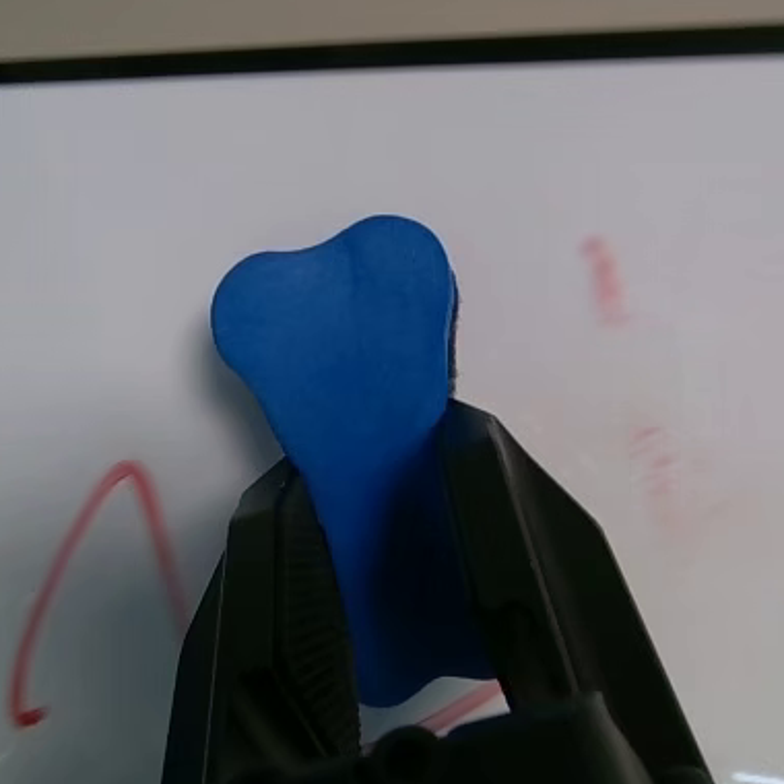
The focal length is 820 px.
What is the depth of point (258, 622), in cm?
9.2
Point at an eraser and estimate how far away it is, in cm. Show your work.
Pixel: (343, 415)
Opposite edges: (314, 246), (454, 675)
Span in the image = sqrt((454 - 314)^2 + (675 - 246)^2) = 451 px
Actual span ≈ 7.3 cm
Depth = focal length * actual span / span in the image = 820 * 7.3 / 451 = 13.3 cm
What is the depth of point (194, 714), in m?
0.09
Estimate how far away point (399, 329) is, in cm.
12.4
